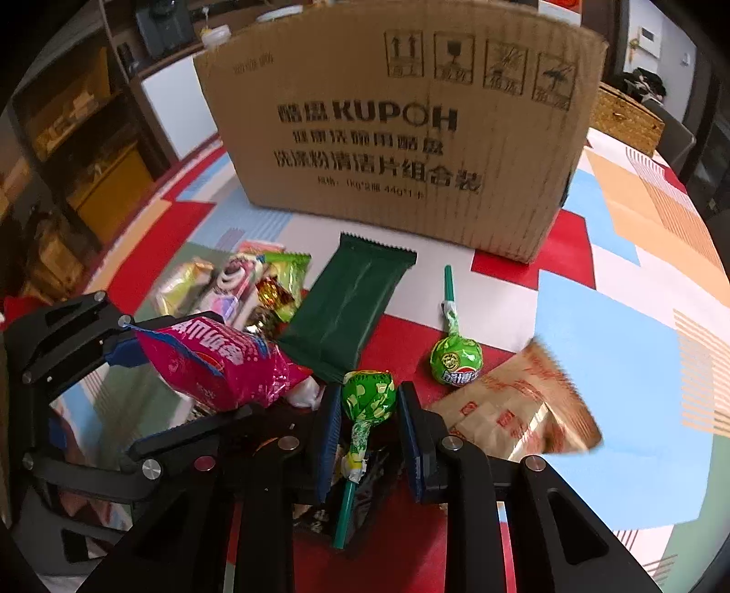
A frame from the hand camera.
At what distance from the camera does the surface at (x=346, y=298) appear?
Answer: Somewhere near 0.158 m.
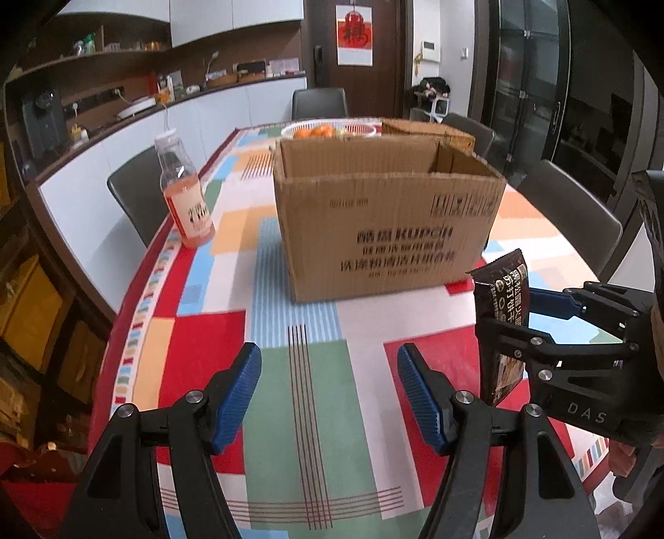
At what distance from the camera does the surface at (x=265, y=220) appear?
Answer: Somewhere near 0.422 m.
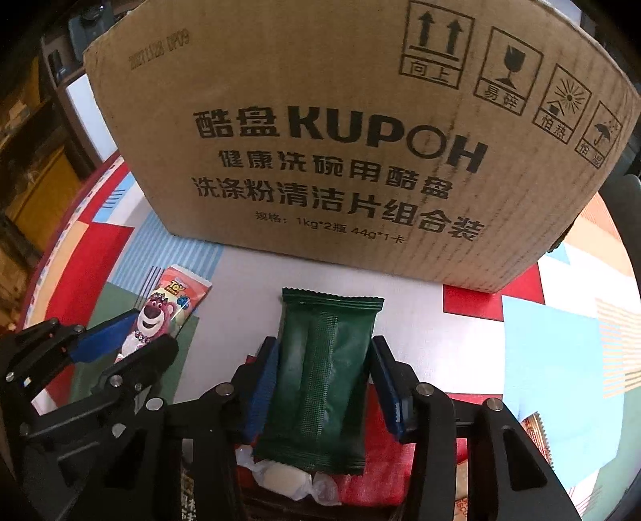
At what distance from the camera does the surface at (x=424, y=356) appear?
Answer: Somewhere near 0.116 m.
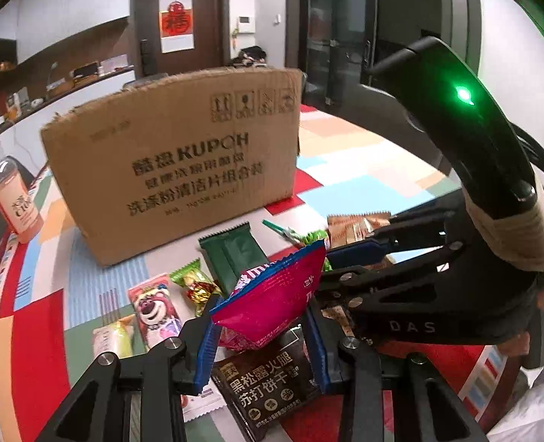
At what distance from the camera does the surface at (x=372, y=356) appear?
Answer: Somewhere near 0.066 m.
